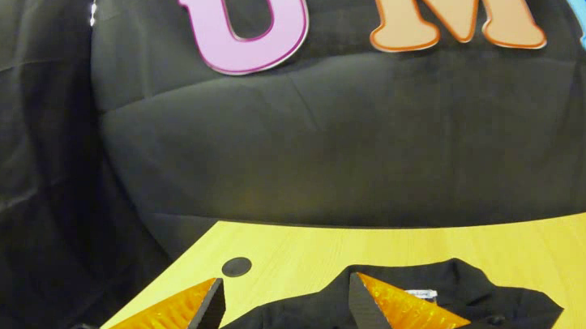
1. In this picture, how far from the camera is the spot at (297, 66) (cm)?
48.5 centimetres
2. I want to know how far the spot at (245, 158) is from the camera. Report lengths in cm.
58.3 centimetres
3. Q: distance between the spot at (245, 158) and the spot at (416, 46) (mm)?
433 millimetres
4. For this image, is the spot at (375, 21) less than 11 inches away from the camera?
no
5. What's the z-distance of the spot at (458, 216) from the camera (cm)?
46.5 centimetres
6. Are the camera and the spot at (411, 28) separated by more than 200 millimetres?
yes
